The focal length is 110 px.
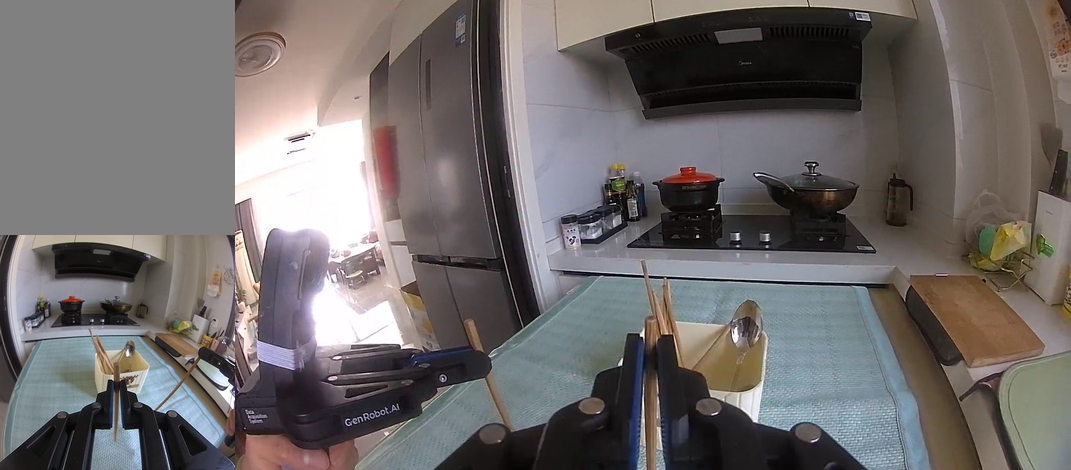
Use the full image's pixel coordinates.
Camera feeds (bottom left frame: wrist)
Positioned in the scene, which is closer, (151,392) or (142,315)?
(151,392)

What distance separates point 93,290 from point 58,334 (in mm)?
725

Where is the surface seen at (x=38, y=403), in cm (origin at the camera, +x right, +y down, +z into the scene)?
(-27.2, 17.5, 28.6)

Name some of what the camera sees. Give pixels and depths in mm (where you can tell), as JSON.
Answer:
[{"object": "wooden cutting board", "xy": [175, 344], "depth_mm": 660}, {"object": "red-lidded pot", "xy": [71, 304], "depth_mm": 825}, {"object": "metal spoon", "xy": [129, 349], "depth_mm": 411}, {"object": "cream utensil holder", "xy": [121, 373]}, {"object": "wok", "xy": [116, 306], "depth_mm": 896}, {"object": "teal mat", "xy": [53, 380], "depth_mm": 394}]

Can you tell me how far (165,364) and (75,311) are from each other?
83.6cm

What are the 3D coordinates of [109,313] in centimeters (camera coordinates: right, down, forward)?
(-7.1, -36.6, 100.4)

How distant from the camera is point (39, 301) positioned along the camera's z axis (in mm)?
836

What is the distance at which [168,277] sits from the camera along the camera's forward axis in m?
0.814

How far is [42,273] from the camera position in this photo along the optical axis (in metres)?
0.778

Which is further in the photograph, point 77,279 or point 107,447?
point 77,279

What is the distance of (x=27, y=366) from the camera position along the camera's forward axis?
0.421 meters

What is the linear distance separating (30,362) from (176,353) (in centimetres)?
82.5

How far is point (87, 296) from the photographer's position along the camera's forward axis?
44.18 inches

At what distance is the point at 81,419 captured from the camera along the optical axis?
0.204 feet

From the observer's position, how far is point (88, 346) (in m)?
0.664

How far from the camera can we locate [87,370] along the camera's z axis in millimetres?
479

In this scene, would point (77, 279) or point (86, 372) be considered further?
point (77, 279)

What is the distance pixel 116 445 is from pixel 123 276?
135.2cm
